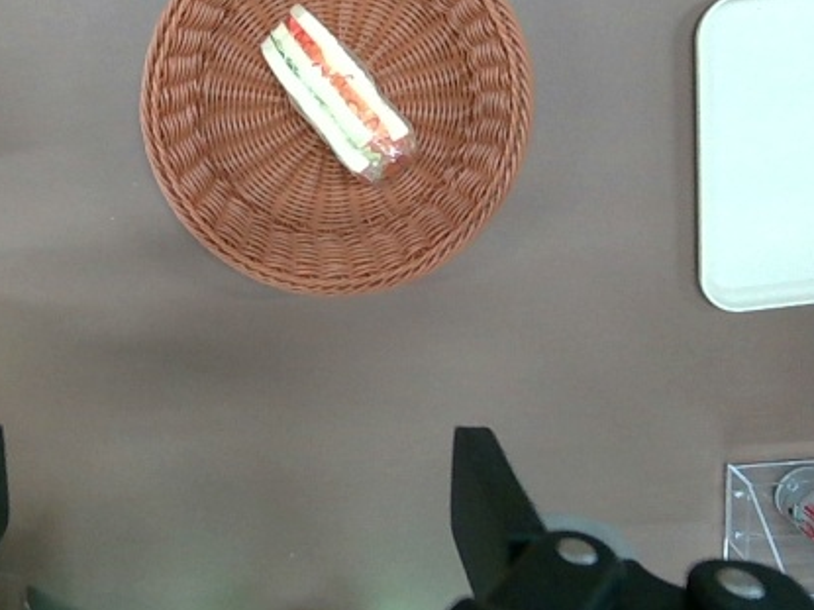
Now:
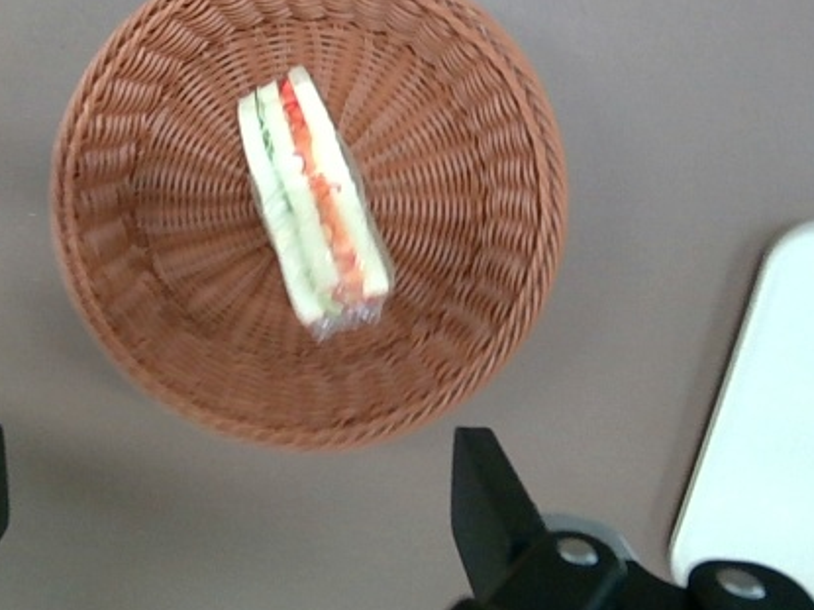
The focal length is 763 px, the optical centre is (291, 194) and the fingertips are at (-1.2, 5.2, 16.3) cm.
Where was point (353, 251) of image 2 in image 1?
[376, 114]
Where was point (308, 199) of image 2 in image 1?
[333, 91]
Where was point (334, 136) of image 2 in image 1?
[337, 43]
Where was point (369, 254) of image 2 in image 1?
[387, 113]
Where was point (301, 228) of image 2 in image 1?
[334, 113]
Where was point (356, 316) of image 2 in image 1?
[391, 157]
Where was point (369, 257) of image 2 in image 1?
[388, 115]
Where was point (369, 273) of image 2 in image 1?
[391, 124]
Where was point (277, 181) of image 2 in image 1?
[307, 88]
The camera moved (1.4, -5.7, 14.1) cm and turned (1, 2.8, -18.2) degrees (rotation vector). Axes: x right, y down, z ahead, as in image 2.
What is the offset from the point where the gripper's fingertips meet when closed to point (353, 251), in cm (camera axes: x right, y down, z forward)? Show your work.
Same point in image 1: (376, 114)
Lens distortion: small
Corrected for the turn = (376, 114) rotated by (-1, -2.8, 18.2) degrees = (357, 152)
Shift in y = 152 - 251 = -99 px
Pixels from centre = 152 - 194 = -42 px
Depth = (focal length · move down - pixels from centre · move ahead) / shift = (763 · (-5.7) - (-42) · 14.1) / (-99) = (-4349.1 - (-592.2)) / (-99) = -3756.9 / (-99) = 37.9 cm
Right of the camera = (x - centre x) · depth / focal length = (353 - 291) · 37.9 / 763 = 3.1 cm
Down from the camera = (y - centre y) · depth / focal length = (251 - 194) · 37.9 / 763 = 2.8 cm
From the fingertips = (right, down, depth) - fingertips = (3.1, 2.8, 37.9) - (-1.2, 5.2, 16.3) = (4.3, -2.4, 21.6) cm
Between the fingers? no
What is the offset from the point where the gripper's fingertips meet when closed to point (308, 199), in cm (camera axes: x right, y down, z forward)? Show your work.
Same point in image 1: (333, 91)
Lens distortion: small
Corrected for the turn = (333, 91) rotated by (-1, -2.8, 18.2) degrees = (324, 117)
Shift in y = 117 - 199 = -82 px
Pixels from centre = 117 - 194 = -77 px
Depth = (focal length · move down - pixels from centre · move ahead) / shift = (763 · (-5.7) - (-77) · 14.1) / (-82) = (-4349.1 - (-1085.7)) / (-82) = -3263.4 / (-82) = 39.8 cm
Right of the camera = (x - centre x) · depth / focal length = (308 - 291) · 39.8 / 763 = 0.9 cm
Down from the camera = (y - centre y) · depth / focal length = (199 - 194) · 39.8 / 763 = 0.3 cm
From the fingertips = (right, down, depth) - fingertips = (0.9, 0.3, 39.8) - (-1.2, 5.2, 16.3) = (2.1, -4.9, 23.5) cm
Between the fingers? no
